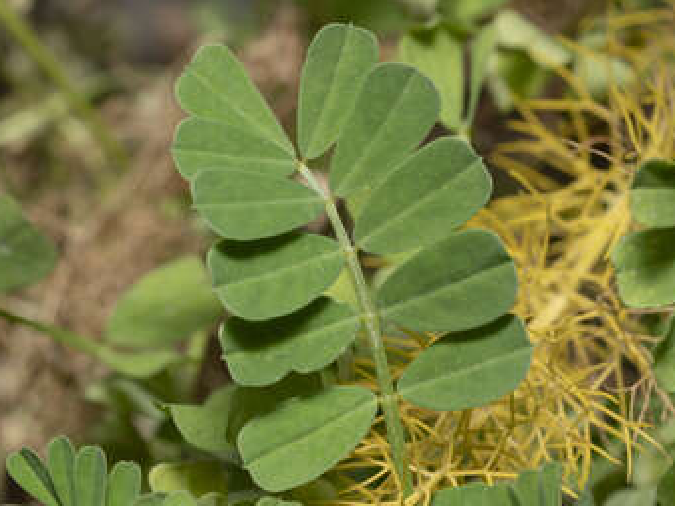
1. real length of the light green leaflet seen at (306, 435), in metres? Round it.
Maybe 0.01 metres.
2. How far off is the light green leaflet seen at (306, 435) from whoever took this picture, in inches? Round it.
It's about 4 inches away.
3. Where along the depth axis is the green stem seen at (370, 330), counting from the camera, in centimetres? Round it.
Looks like 11 centimetres.
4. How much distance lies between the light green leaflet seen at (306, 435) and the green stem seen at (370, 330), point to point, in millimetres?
approx 9 millimetres
